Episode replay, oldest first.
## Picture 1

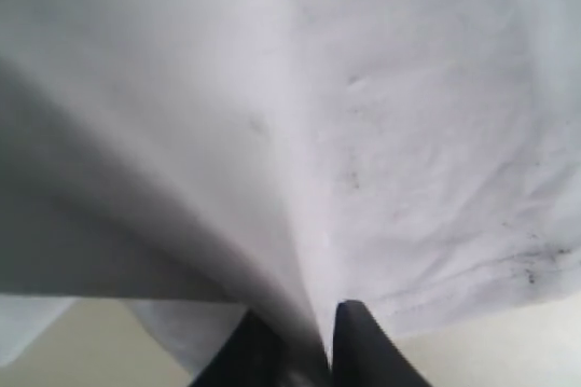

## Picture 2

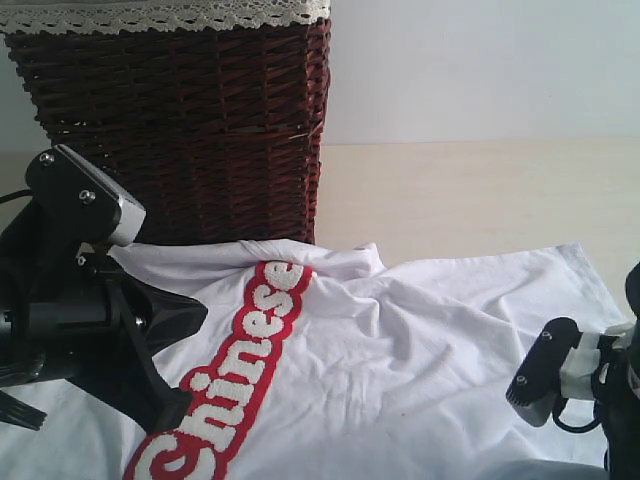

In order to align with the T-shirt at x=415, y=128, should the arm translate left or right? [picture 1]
Right.

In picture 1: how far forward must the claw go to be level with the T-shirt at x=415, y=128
About 0.9 inches.

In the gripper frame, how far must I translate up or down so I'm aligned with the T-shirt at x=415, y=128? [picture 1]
1.6 inches up.

